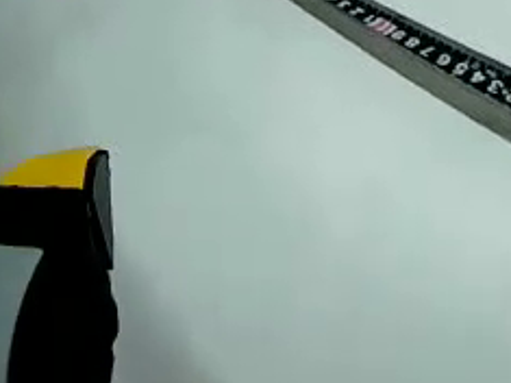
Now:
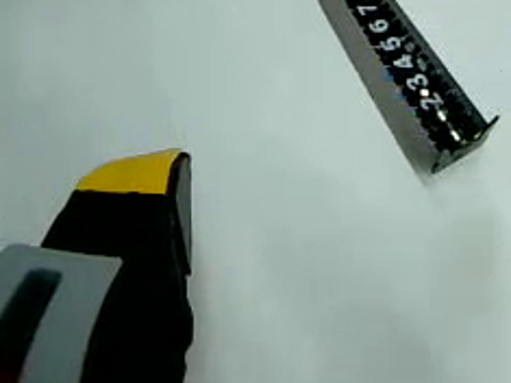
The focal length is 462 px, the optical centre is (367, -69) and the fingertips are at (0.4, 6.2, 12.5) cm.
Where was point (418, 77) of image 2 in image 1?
[494, 83]
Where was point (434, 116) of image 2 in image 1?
out of view
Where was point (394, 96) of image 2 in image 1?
[484, 103]
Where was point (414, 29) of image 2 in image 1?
[472, 51]
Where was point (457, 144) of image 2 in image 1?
out of view
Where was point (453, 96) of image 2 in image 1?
out of view
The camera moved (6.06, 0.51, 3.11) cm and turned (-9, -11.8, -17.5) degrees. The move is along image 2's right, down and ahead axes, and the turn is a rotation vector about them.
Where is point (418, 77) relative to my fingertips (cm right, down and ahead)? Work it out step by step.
Match in image 1: (494, 83)
Lens distortion: significant, but it mostly cancels in the depth
With the camera's turn undone = (494, 83) rotated by (9, 11.8, 17.5) degrees = (550, 60)
Shift in x = 550 - 418 = 132 px
Pixels from centre = 550 - 367 = 183 px
Depth = (focal length * move right - pixels from centre * move ahead) / shift = (462 * 6.06 - 183 * 3.11) / 132 = (2799.72 - 569.13) / 132 = 2230.59 / 132 = 16.9 cm
Right of the camera: about 2.0 cm
Down from the camera: about 5.6 cm
From the fingertips = (right, down, depth) - fingertips = (2.0, 5.6, 16.9) - (0.4, 6.2, 12.5) = (1.6, -0.6, 4.4) cm
Between the fingers? no
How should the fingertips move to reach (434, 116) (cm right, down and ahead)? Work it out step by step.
Match in image 1: out of view, so can't triangulate
Estimated depth: about 15.3 cm
Right of the camera: about 2.4 cm
Down from the camera: about 6.6 cm
From the fingertips = (right, down, depth) - fingertips = (2.4, 6.6, 15.3) - (0.4, 6.2, 12.5) = (2.0, 0.4, 2.8) cm
Between the fingers? no
